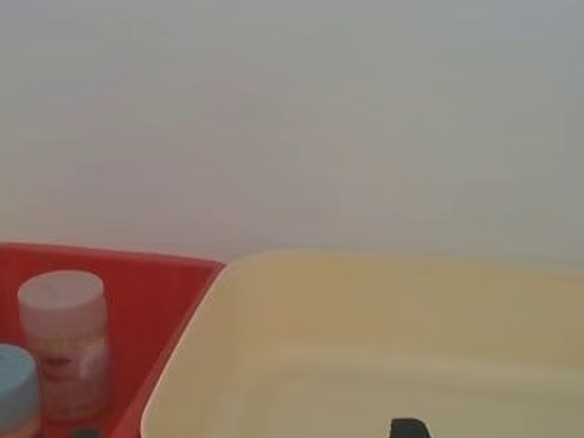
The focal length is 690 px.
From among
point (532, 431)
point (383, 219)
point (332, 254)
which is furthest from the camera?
point (383, 219)

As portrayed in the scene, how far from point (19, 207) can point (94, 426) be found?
230 millimetres

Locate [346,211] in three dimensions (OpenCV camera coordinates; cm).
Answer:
(3.9, -0.5, 51.4)

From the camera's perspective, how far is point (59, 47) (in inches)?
19.51

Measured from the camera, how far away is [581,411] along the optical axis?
43.9cm

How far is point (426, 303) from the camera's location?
0.469 m

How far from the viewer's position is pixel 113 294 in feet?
1.529

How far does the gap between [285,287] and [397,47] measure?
0.569ft

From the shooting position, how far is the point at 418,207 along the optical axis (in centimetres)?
50.7

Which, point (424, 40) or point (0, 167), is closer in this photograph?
point (424, 40)

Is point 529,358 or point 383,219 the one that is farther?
point 383,219

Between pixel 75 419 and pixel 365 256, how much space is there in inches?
8.46

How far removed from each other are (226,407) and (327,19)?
260mm

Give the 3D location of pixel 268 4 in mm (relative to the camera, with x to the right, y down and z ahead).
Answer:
(-17, -141, 470)

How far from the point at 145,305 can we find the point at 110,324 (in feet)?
0.103

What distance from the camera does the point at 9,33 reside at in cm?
49.7

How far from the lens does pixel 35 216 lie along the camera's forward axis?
21.45 inches

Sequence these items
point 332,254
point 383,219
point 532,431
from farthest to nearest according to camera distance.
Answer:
1. point 383,219
2. point 332,254
3. point 532,431

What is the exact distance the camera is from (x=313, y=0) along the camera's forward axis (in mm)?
466

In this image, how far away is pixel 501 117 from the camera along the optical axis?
1.576ft

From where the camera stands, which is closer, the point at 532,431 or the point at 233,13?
the point at 532,431

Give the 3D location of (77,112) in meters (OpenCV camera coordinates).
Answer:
(-0.161, -0.080, 0.510)
